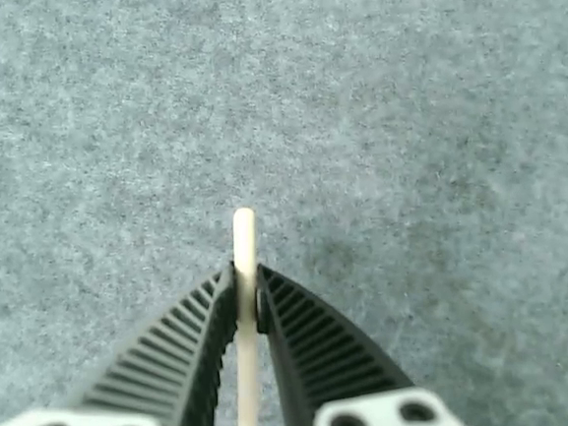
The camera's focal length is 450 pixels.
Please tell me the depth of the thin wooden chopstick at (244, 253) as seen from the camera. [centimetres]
12.9
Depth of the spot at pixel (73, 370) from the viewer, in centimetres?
19.4
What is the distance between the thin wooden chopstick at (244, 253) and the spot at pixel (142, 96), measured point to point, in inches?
5.0
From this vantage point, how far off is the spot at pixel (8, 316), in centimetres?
20.1
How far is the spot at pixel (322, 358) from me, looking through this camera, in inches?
3.6
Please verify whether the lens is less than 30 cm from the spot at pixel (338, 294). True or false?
True.
